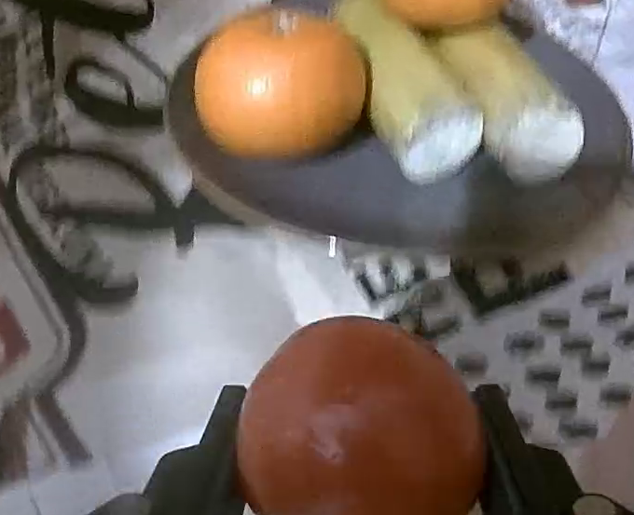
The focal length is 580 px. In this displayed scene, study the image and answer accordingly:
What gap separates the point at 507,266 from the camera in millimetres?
191

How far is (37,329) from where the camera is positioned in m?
0.178

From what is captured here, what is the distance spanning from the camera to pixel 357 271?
192 mm

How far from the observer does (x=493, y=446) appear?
9.2 centimetres

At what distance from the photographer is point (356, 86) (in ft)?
0.651

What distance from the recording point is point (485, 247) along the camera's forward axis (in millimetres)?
171

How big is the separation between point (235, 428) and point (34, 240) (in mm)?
141

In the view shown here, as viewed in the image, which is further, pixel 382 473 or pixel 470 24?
pixel 470 24

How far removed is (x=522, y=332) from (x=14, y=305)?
17.4cm

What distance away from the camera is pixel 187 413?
16.1 centimetres

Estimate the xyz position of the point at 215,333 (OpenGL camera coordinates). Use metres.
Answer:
(-0.032, -0.024, -0.178)

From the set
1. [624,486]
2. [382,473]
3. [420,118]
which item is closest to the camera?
[382,473]

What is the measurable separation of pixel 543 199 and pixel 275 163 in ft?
0.327

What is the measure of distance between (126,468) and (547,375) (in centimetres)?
12.9

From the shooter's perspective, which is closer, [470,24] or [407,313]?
[407,313]

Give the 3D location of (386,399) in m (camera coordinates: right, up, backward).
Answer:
(0.011, -0.022, -0.086)

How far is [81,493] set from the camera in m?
0.144

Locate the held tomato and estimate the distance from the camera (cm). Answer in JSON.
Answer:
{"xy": [360, 444], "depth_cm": 8.2}
